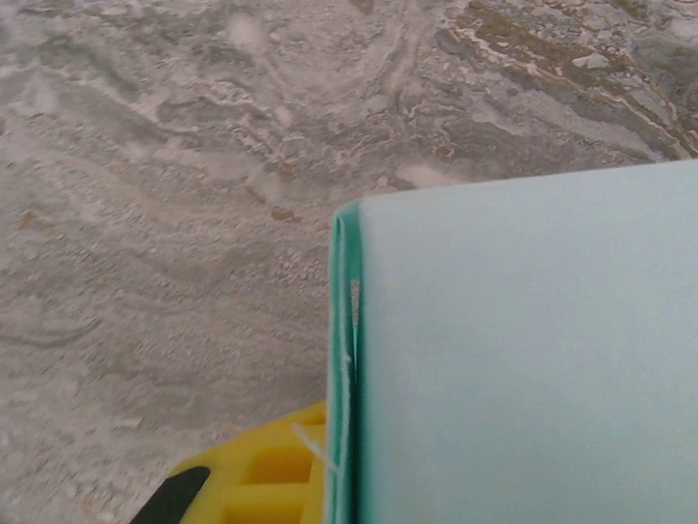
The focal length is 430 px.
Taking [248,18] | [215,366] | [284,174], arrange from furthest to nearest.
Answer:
[248,18] → [284,174] → [215,366]

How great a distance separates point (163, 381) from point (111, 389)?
0.018m

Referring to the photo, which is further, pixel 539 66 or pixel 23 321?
pixel 539 66

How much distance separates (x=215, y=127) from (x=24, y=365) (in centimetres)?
11.5

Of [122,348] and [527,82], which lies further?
[527,82]

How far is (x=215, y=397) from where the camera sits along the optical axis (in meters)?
0.151

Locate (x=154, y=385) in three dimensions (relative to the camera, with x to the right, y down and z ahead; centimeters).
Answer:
(-7.1, 4.4, 15.2)

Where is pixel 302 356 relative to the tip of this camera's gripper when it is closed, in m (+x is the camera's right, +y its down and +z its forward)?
(-0.020, -0.001, 0.063)

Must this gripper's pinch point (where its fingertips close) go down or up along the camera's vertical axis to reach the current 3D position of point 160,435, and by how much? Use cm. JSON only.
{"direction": "down", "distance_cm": 2.5}

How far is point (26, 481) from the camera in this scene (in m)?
0.142

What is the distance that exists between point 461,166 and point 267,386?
116mm

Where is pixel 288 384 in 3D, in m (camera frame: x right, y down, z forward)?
(-0.024, 0.044, 0.153)

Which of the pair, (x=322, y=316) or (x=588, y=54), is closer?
(x=322, y=316)

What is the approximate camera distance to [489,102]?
0.188 meters

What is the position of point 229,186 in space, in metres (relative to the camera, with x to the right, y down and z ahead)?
(-0.050, -0.031, 0.173)

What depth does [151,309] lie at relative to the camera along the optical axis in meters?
0.159

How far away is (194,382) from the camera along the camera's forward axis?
0.499 feet

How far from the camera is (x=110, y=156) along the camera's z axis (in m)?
0.174

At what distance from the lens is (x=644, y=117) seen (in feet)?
0.617

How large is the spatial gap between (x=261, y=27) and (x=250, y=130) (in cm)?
5.3

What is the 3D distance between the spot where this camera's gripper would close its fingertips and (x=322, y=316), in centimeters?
7.0

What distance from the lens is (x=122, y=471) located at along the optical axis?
14.4 centimetres

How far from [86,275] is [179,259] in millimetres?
35

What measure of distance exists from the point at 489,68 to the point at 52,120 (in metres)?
0.190

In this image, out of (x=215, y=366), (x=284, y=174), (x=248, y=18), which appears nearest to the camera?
(x=215, y=366)

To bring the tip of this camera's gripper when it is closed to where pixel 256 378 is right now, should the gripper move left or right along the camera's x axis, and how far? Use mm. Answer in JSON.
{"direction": "left", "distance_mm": 36}

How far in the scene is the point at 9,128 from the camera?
0.579ft
